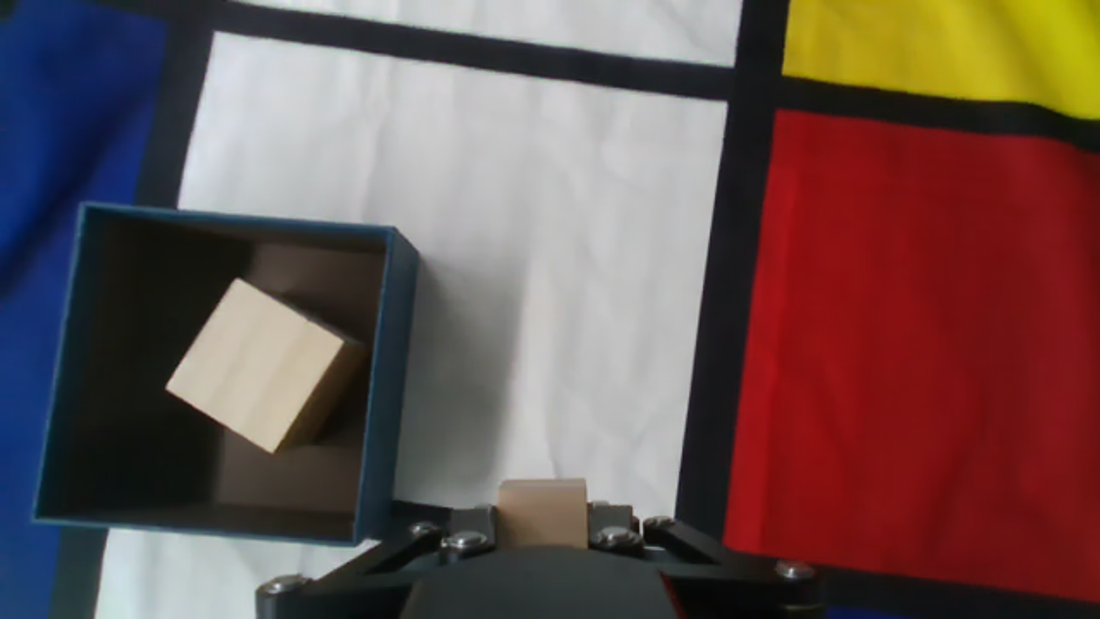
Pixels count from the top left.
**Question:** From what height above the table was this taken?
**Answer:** about 16.7 inches

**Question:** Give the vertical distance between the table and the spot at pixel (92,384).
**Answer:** about 1.6 inches

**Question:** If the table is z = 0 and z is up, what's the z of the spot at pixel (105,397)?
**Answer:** about 1.0 inches

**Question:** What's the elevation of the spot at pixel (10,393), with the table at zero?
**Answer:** about 0.0 inches

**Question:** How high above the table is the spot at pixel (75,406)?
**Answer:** about 2.0 inches

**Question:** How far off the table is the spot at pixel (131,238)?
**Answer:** about 1.2 inches

